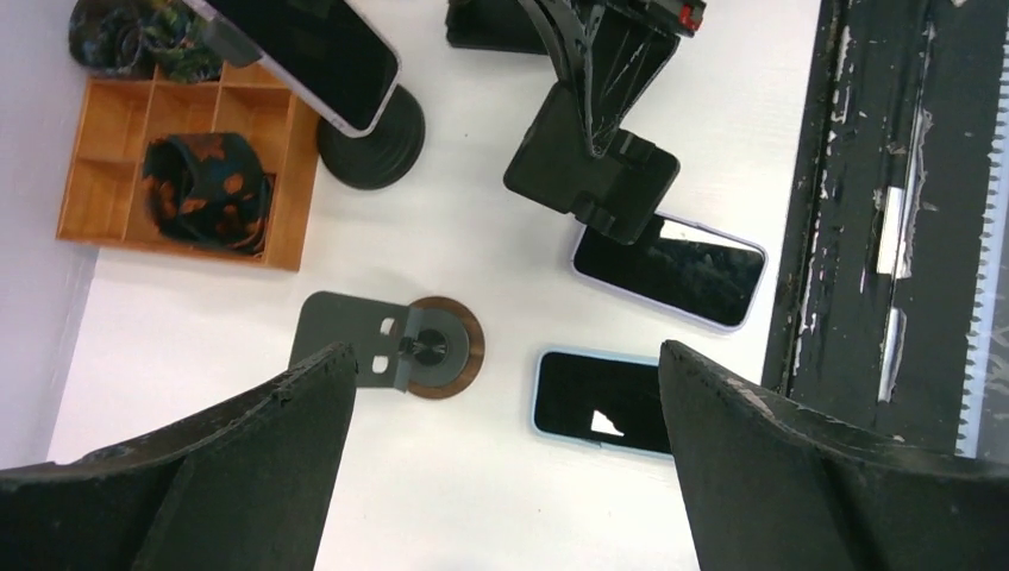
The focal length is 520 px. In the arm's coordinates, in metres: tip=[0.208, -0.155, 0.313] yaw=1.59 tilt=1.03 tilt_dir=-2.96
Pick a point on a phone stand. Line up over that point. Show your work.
Phone stand: pixel (414, 342)
Going straight down, the gripper lands at: (602, 351)
Error right in the picture ≈ -0.146 m
Error up in the picture ≈ 0.009 m
Picture right, in the arm's axes = (cos(yaw), sin(yaw)) = (cos(1.59), sin(1.59)) = (-0.019, 1.000)
Picture up, in the arm's axes = (-sin(yaw), cos(yaw)) = (-1.000, -0.019)
Move = error right × picture right + error up × picture up = -0.146 × (-0.019, 1.000) + 0.009 × (-1.000, -0.019) = (-0.006, -0.146) m
Goal = tip + move = (0.208, -0.155) + (-0.006, -0.146) = (0.202, -0.301) m
Distance to move = √((-0.006)² + (-0.146)²) = 0.146 m
Lined up already (within 0.02 m)? 0.146 ≥ 0.02, so no
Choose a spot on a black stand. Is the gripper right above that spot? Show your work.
Black stand: pixel (369, 161)
Going straight down, the gripper lands at: (602, 351)
Error right in the picture ≈ -0.216 m
Error up in the picture ≈ 0.184 m
Picture right, in the arm's axes = (cos(yaw), sin(yaw)) = (cos(1.59), sin(1.59)) = (-0.019, 1.000)
Picture up, in the arm's axes = (-sin(yaw), cos(yaw)) = (-1.000, -0.019)
Move = error right × picture right + error up × picture up = -0.216 × (-0.019, 1.000) + 0.184 × (-1.000, -0.019) = (-0.180, -0.219) m
Goal = tip + move = (0.208, -0.155) + (-0.180, -0.219) = (0.028, -0.374) m
Distance to move = √((-0.180)² + (-0.219)²) = 0.283 m
Lined up (within 0.02 m)? 0.283 ≥ 0.02, so no
